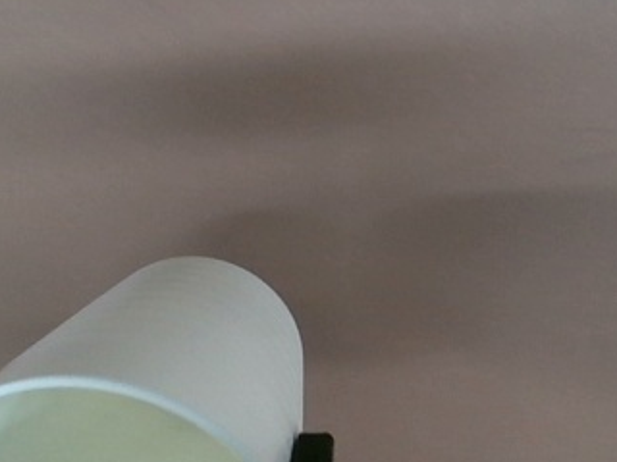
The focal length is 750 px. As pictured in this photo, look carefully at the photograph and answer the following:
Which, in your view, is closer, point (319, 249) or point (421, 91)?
point (421, 91)

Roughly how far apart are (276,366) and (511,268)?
12.7 centimetres

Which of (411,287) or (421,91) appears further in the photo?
(411,287)

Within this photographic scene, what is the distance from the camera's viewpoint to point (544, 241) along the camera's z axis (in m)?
0.26

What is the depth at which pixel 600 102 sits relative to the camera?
0.791ft

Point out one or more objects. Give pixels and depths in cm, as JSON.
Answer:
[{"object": "cup", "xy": [116, 439], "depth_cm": 19.5}]

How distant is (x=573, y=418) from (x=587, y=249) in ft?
0.22

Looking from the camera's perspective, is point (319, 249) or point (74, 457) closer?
point (74, 457)

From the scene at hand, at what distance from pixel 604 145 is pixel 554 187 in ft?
0.07

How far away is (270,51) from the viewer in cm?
25.4

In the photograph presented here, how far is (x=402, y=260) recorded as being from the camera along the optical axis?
27.1 centimetres

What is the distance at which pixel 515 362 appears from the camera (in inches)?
10.88

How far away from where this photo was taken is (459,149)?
0.834ft

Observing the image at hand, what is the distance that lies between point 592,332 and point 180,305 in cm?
16.9

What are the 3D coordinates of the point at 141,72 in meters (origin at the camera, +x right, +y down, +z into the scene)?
(-0.059, -0.056, 0.264)

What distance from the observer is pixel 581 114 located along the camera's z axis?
0.799 feet

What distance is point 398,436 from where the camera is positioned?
0.29 meters

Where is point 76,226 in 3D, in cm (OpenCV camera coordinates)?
(-8.8, -0.2, 28.8)
